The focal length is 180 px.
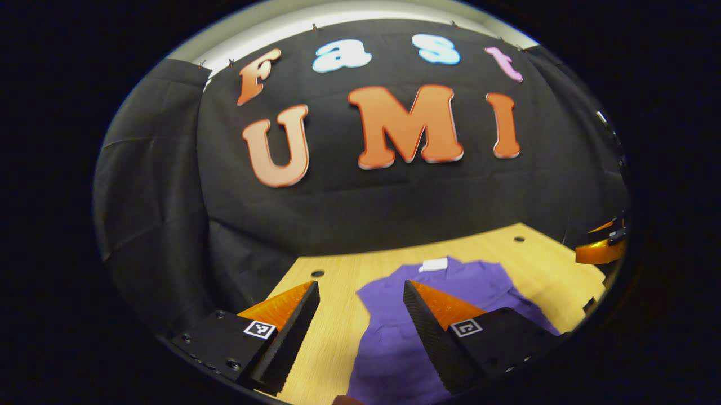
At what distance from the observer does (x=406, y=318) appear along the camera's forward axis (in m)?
0.38

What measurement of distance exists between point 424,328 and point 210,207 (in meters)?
1.11

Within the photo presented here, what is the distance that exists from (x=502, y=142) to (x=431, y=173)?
37.0 centimetres

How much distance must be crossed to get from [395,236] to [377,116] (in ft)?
1.77

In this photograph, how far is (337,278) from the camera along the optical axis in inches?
25.12

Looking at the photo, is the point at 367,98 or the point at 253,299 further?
the point at 253,299

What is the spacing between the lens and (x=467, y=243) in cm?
69.0

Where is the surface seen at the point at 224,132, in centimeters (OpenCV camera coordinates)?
(-67.1, -41.3, 63.7)

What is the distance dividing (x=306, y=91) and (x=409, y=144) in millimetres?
473

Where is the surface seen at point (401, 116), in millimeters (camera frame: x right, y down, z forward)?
(146, -356, 549)

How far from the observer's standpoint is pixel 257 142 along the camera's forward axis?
0.64 meters

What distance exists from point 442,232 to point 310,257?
62.2 centimetres

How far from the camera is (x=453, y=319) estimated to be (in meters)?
0.07

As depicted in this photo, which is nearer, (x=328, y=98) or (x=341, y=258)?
(x=328, y=98)

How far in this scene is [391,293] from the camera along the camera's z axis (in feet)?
1.64

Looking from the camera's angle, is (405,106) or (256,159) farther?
(256,159)

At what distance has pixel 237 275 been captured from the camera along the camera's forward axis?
785 mm

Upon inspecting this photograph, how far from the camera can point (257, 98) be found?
57.9cm

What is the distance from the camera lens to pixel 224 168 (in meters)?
0.69

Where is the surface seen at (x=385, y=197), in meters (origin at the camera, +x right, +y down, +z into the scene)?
(0.095, -0.033, 0.668)

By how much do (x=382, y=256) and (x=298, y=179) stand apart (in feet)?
1.67
